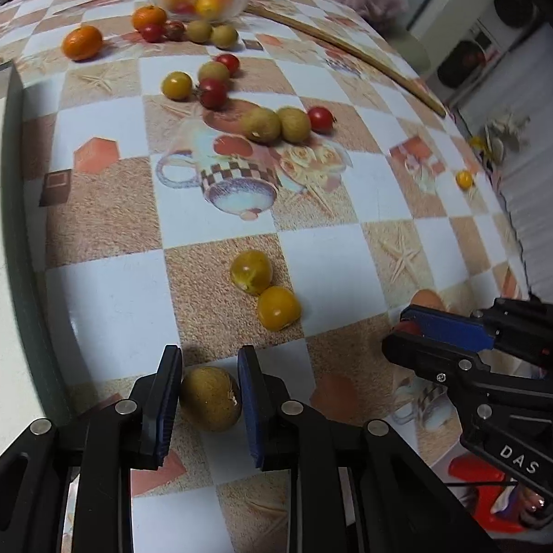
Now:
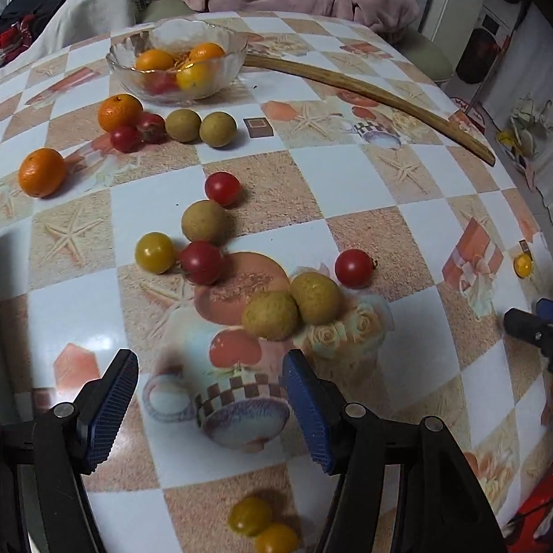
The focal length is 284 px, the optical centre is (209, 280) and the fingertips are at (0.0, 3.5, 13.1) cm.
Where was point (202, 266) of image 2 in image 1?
[213, 92]
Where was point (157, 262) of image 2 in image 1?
[179, 89]
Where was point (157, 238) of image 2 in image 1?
[182, 74]
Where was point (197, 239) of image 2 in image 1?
[211, 77]
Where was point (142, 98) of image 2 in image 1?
[167, 12]
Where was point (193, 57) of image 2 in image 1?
out of view
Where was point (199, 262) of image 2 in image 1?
[211, 89]
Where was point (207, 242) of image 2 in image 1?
[218, 81]
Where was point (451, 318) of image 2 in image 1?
[399, 180]
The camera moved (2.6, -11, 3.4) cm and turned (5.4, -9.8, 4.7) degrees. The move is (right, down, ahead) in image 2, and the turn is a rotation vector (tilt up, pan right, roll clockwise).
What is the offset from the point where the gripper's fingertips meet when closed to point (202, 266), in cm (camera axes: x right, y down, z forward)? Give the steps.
Same point in image 1: (213, 92)
Lens distortion: too large to triangulate
Estimated depth ~ 14.0 cm
Right of the camera = (x - centre x) * depth / focal length = (202 - 209) * 14.0 / 284 = -0.3 cm
Down from the camera = (y - centre y) * depth / focal length = (266 - 280) * 14.0 / 284 = -0.7 cm
Offset = (right, down, depth) - fingertips = (-0.3, -0.7, 14.0) - (0.0, 3.5, 13.1) = (-0.3, -4.2, 0.9) cm
Is that point where the fingertips would close? no
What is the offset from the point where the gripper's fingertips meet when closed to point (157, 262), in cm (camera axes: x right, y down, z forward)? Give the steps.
Same point in image 1: (179, 89)
Lens distortion: too large to triangulate
Estimated depth ~ 14.7 cm
Right of the camera = (x - centre x) * depth / focal length = (157 - 209) * 14.7 / 284 = -2.7 cm
Down from the camera = (y - centre y) * depth / focal length = (262 - 280) * 14.7 / 284 = -0.9 cm
Offset = (right, down, depth) - fingertips = (-2.7, -0.9, 14.7) - (0.0, 3.5, 13.1) = (-2.7, -4.4, 1.6) cm
Is that point where the fingertips would close? no
